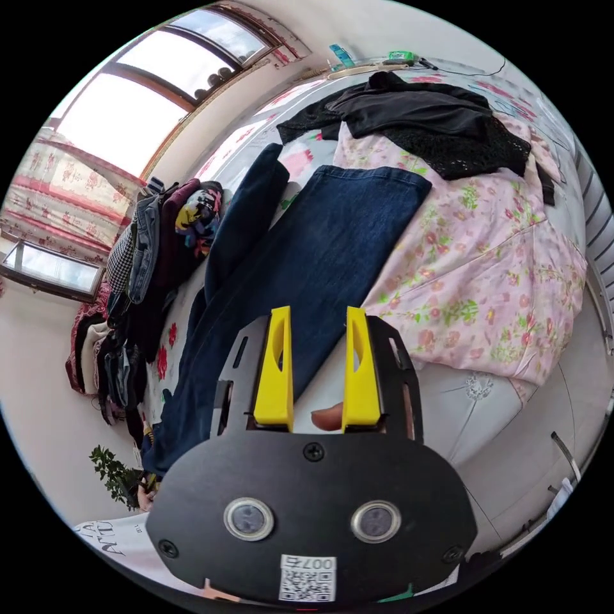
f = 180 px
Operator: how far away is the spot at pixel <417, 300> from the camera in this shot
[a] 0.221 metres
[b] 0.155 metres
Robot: [b]
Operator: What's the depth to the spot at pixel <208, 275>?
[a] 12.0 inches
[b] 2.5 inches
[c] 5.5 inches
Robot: [a]
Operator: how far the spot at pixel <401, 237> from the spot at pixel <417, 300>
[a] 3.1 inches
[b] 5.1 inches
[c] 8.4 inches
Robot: [a]
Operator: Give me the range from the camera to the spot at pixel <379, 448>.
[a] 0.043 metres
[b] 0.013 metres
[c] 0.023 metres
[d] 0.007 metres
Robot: [a]
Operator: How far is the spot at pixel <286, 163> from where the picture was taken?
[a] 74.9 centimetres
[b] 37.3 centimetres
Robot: [b]
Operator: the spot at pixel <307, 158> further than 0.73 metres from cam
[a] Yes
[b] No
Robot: [b]
